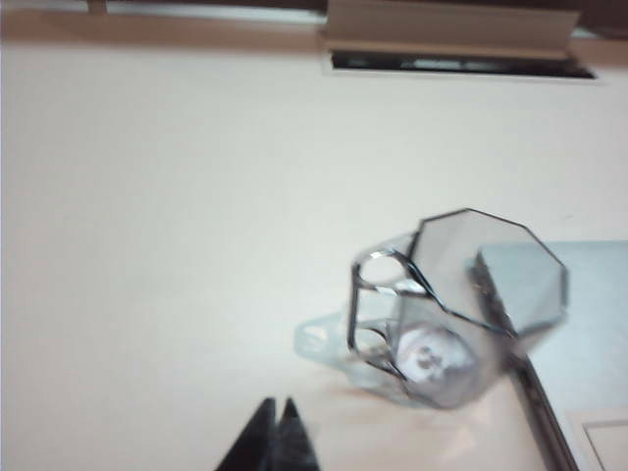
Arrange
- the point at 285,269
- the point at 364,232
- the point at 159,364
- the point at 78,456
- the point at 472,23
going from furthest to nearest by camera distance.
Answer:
the point at 472,23
the point at 364,232
the point at 285,269
the point at 159,364
the point at 78,456

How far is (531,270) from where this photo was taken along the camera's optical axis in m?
0.335

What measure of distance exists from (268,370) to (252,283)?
0.234ft

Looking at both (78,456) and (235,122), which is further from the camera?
(235,122)

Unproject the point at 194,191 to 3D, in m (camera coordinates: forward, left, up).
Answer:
(0.396, 0.113, 0.040)

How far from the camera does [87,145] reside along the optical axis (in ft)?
1.406

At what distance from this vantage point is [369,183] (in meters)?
0.426

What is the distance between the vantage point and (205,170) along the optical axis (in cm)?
41.9

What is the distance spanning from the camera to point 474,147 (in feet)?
1.590

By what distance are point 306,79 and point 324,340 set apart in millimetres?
370

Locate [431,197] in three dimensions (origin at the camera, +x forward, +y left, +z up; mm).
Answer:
(420, -103, 37)

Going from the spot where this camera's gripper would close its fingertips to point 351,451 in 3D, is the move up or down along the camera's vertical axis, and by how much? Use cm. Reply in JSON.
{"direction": "down", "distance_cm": 8.5}

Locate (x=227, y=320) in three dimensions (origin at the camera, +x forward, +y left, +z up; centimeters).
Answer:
(30.8, 6.6, -5.8)

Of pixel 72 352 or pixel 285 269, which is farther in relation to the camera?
pixel 285 269

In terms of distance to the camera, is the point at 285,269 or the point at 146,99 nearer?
the point at 285,269

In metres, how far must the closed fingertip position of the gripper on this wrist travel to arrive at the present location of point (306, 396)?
0.191

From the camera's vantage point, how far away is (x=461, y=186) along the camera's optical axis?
43.5 centimetres

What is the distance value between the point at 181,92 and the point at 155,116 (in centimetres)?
5.5

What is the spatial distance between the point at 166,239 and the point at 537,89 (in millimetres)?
513

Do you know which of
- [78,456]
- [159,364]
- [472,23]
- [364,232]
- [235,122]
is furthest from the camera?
[472,23]

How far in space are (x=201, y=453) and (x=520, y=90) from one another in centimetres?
56.4

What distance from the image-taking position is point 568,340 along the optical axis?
296 millimetres

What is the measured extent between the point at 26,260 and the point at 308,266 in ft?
0.681

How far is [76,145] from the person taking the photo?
1.401ft

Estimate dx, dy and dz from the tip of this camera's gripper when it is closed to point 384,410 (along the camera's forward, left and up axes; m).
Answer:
(0.179, -0.047, -0.069)

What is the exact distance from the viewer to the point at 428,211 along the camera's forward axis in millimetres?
406

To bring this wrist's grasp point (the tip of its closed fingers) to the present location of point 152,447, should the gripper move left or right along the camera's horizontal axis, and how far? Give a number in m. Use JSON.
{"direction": "left", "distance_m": 0.085}
